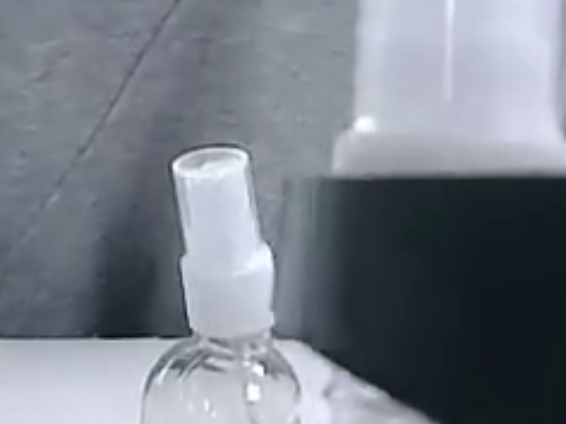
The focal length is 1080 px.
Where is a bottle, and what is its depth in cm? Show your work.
Location: (219, 394)
Edges: (158, 360), (294, 374)
Size in pixels = √((294 - 158)² + (374 - 360)²) = 137 px
Actual size ≈ 3.6 cm
Distance from the camera = focal length × actual size / size in pixels = 1080 × 3.6 / 137 = 28.4 cm
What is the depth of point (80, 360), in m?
0.462
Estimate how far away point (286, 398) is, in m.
0.290
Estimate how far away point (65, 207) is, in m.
0.490
